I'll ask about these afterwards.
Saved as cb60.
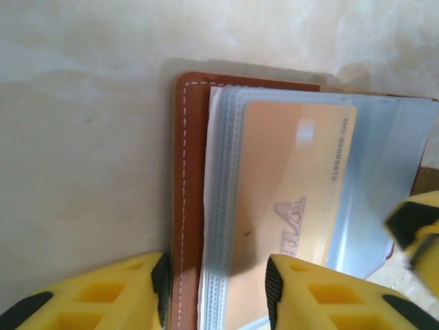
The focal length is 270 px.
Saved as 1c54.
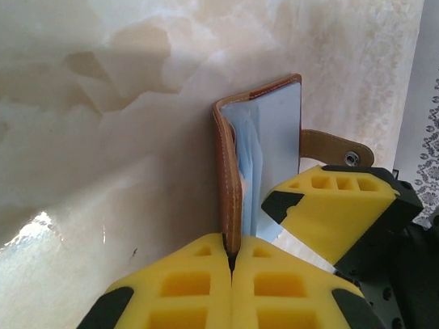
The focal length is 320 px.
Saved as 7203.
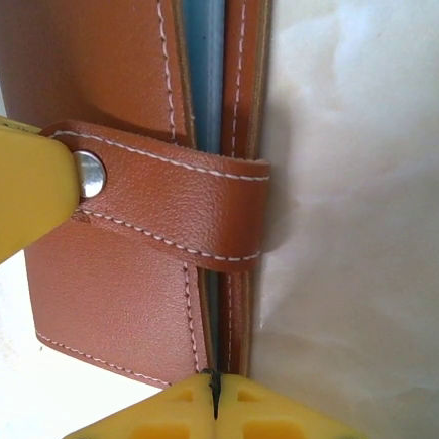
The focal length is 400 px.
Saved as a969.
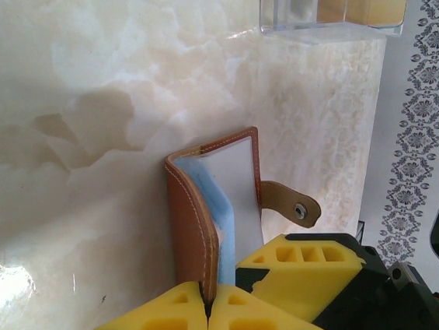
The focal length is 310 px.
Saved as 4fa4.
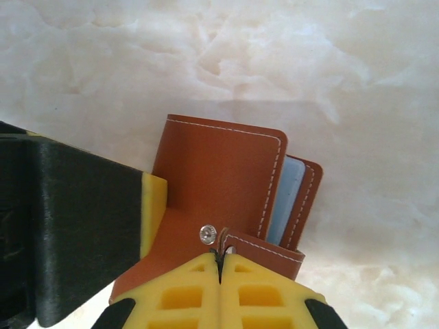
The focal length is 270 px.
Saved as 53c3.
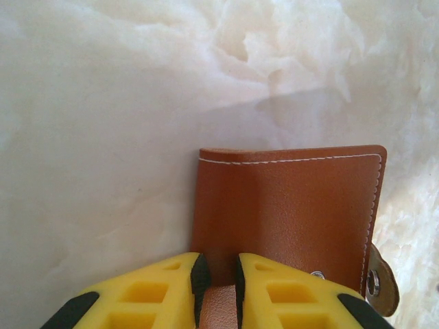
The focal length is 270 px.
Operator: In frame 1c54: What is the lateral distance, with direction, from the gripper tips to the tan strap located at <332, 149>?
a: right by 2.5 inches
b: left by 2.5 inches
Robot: a
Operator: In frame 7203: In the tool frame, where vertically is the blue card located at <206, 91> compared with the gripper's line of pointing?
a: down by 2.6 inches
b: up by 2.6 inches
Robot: b
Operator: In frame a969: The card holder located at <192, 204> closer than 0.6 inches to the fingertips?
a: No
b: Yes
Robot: a
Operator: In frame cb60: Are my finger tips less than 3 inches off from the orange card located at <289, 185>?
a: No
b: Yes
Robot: b
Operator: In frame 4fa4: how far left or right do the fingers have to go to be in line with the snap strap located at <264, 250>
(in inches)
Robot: right by 0.7 inches
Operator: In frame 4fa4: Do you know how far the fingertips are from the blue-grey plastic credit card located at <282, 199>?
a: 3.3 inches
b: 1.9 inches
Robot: b
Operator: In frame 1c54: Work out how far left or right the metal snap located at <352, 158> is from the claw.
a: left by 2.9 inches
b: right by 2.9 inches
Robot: b
